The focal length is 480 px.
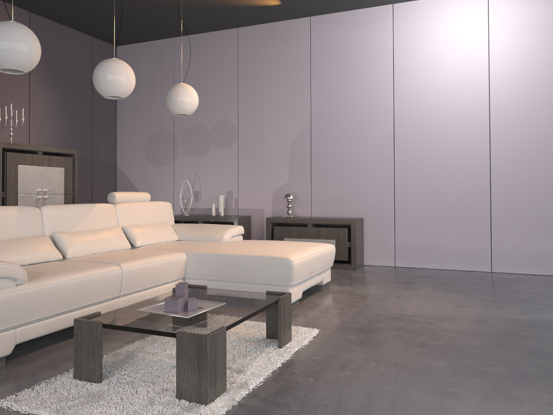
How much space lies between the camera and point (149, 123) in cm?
681

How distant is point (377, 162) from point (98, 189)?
3.84 m

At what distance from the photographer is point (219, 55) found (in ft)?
20.8

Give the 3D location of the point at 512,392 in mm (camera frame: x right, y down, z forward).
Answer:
(998, 780, 2094)

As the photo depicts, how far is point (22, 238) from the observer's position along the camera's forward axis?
3109 millimetres

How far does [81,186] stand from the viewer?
646 centimetres

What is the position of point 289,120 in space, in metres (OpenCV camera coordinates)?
(0.16, -1.09, 5.98)

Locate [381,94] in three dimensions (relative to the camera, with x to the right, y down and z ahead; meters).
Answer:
(1.21, -1.30, 5.53)

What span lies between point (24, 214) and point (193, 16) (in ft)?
11.7

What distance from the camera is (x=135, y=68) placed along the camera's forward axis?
6.88 meters

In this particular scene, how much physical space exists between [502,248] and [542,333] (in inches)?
90.4

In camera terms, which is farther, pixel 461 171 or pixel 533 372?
pixel 461 171

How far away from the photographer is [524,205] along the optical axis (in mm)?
4995

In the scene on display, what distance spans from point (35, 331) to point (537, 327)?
2.92 meters

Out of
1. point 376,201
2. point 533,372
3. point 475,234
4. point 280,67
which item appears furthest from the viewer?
point 280,67

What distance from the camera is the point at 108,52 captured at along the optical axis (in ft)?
22.5

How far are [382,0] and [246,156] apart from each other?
8.07 feet

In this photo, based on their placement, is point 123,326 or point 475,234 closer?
point 123,326

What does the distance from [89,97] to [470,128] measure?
488 cm

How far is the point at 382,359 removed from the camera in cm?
250

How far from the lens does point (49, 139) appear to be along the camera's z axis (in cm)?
596

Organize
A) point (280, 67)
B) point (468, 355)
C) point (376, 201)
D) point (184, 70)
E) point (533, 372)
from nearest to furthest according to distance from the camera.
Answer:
point (533, 372) < point (468, 355) < point (376, 201) < point (280, 67) < point (184, 70)

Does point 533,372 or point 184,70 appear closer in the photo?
point 533,372
